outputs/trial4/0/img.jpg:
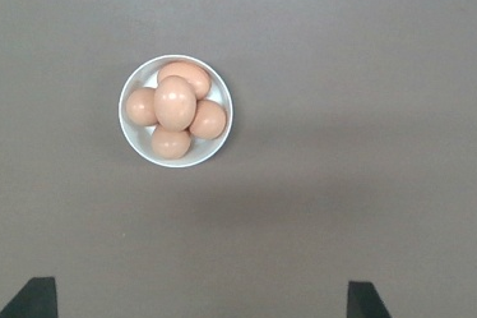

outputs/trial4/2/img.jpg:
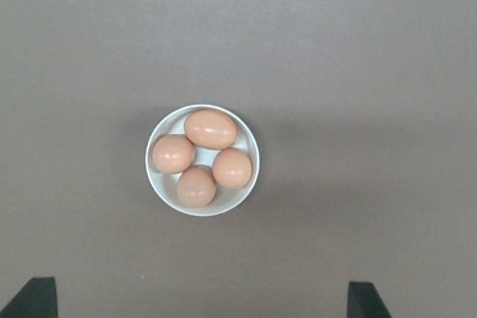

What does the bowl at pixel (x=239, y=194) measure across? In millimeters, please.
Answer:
122 millimetres
